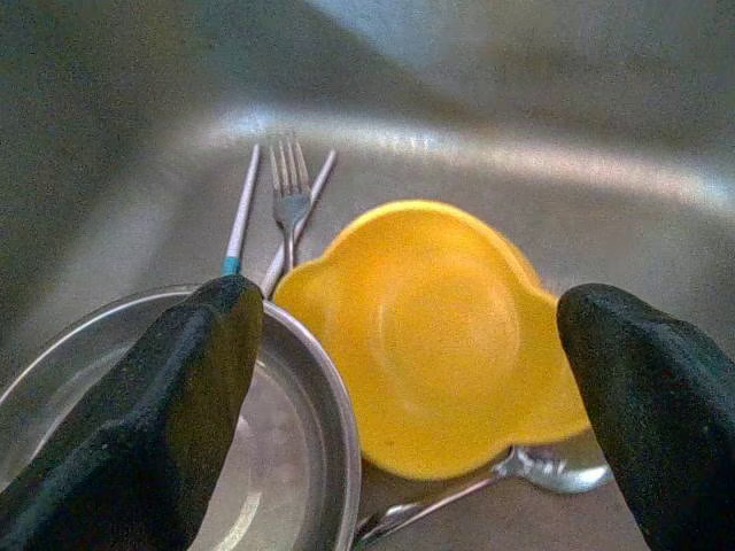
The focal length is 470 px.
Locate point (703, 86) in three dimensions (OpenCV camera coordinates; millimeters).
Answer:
(154, -84, 211)

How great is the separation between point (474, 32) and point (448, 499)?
216 millimetres

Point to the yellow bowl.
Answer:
(431, 333)

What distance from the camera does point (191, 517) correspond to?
0.070 metres

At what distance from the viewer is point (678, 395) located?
0.213ft

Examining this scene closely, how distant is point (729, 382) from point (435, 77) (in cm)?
22.1

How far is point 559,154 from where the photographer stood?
26.2cm

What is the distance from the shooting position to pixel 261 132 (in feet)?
0.926

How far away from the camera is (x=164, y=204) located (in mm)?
263

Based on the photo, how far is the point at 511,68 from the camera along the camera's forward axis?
233 millimetres

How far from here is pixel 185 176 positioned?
0.271 metres

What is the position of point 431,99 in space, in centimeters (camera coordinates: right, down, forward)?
(3.6, -9.6, 26.0)

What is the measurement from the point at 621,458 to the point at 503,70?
208 mm

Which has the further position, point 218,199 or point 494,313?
point 218,199

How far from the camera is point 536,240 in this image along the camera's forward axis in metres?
0.255

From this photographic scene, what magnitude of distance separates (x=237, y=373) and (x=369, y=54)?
0.687 feet

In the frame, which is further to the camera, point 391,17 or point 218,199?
point 218,199

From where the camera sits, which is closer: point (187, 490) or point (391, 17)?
point (187, 490)
